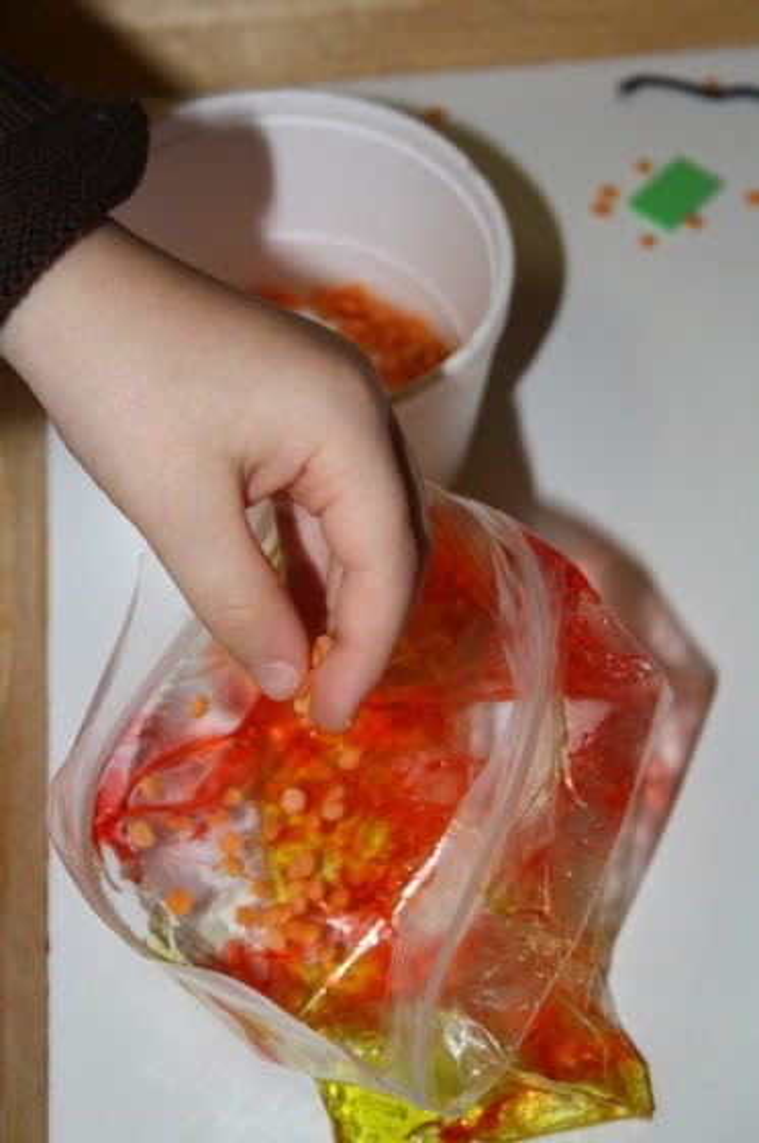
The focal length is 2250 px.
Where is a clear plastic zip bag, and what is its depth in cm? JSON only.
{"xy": [388, 843], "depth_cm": 54.0}
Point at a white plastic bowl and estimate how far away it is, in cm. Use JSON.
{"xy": [343, 225], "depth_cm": 63.8}
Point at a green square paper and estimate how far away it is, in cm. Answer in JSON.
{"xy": [674, 192], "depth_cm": 65.9}
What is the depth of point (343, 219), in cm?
63.7
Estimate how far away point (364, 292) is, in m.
0.642
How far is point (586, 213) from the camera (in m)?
0.660
